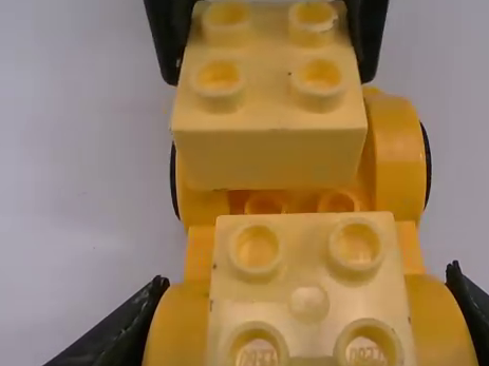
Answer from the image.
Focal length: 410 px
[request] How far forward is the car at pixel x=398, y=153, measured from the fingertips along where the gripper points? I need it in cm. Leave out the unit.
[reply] 1.3
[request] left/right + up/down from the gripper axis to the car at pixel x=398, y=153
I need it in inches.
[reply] right 0.9 and up 1.2
